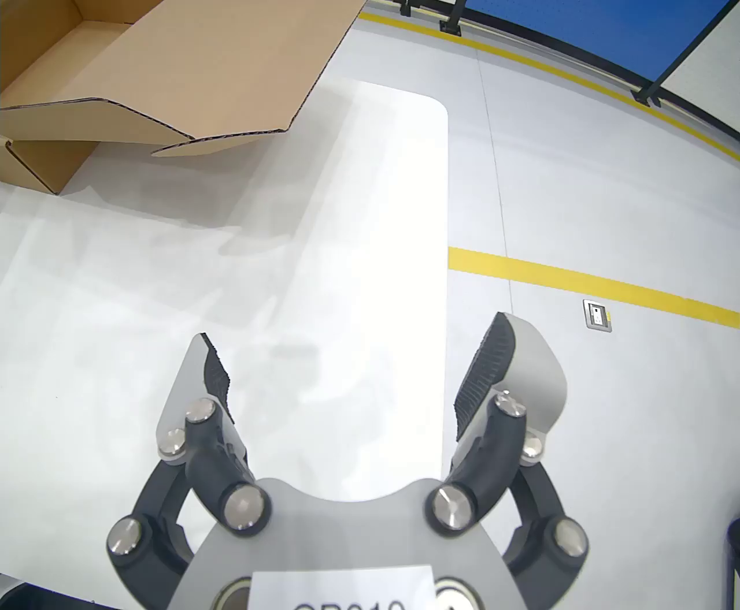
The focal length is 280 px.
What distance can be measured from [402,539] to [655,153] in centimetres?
209.8

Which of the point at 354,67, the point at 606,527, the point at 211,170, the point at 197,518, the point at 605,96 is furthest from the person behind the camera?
the point at 605,96

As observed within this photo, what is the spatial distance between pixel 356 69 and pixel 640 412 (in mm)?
1643

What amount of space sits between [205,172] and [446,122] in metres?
0.300

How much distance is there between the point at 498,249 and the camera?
0.916 m

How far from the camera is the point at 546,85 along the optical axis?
1.323 m

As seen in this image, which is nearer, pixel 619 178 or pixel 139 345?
pixel 139 345

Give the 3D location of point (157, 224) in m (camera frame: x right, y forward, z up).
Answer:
(-0.189, 0.257, 0.072)

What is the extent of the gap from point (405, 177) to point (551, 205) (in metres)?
1.001

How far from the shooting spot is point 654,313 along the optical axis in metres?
0.961

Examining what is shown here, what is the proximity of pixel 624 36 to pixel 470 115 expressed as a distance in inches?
58.79

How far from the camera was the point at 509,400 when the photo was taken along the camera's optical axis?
0.245 feet

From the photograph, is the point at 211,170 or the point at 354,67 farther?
the point at 354,67

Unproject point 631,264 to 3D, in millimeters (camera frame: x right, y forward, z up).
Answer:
(1031, 991, 142)

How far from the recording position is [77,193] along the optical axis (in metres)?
0.256

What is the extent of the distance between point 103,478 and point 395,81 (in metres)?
1.455

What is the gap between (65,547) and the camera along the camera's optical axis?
0.557 ft

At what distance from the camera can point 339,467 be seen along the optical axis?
0.695 ft

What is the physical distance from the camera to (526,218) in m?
0.982

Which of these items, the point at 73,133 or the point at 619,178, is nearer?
the point at 73,133

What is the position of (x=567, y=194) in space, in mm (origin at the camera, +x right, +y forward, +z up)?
(820, 1053, 420)

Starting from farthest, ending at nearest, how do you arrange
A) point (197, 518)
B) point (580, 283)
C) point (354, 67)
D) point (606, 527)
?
point (354, 67) → point (580, 283) → point (606, 527) → point (197, 518)

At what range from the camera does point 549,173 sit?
1.078 metres
